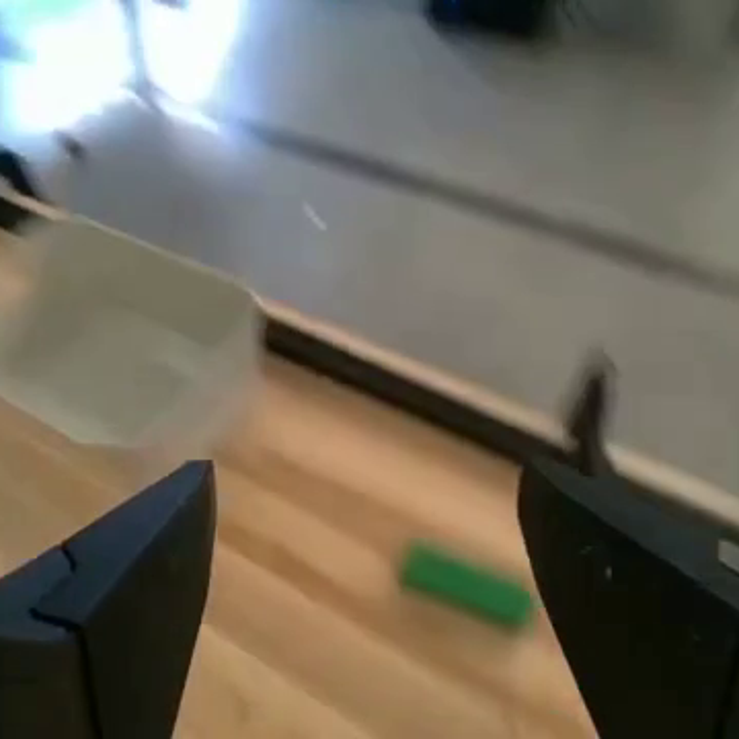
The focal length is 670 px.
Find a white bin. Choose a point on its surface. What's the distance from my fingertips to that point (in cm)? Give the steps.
Where the fingertips would meet: at (378, 484), depth ≈ 10.9 cm
White bin: at (101, 329), depth ≈ 52.0 cm
Ahead = object depth - fingertip depth = 52.0 - 10.9 = 41.1 cm
Right of the fingertips ≈ -17.6 cm
Down from the fingertips ≈ -5.1 cm
Straight-line distance = sqrt(ahead^2 + right^2 + down^2) = sqrt(41.1^2 + (-17.6)^2 + (-5.1)^2) = 45.0 cm
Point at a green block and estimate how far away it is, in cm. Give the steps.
Position in the image: (452, 581)
Opposite edges: (405, 560), (530, 613)
Apparent span = sqrt((530 - 405)^2 + (613 - 560)^2) = 136 px
Actual span ≈ 7.4 cm
Depth = focal length * actual span / apparent span = 670 * 7.4 / 136 = 36.5 cm
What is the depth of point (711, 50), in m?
2.260
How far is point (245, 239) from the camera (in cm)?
185.1
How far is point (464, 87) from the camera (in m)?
2.270
